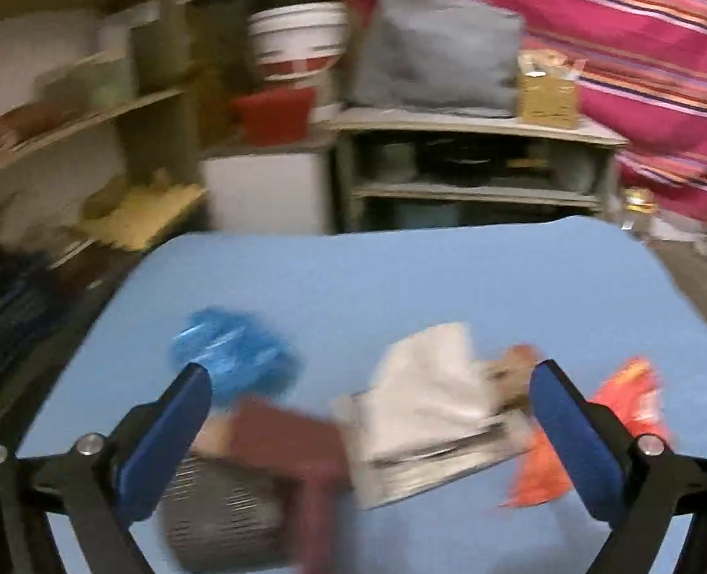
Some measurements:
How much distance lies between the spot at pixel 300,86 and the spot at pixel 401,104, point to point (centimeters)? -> About 30.0 cm, straight-line.
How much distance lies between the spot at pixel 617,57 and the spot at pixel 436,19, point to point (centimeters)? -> About 71.8 cm, straight-line.
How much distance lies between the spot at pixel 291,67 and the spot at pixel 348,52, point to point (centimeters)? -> About 20.5 cm, straight-line.
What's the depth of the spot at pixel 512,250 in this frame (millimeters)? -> About 465 mm.
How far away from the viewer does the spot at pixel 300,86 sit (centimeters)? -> Maybe 101.1 cm.
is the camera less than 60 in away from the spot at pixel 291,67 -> yes
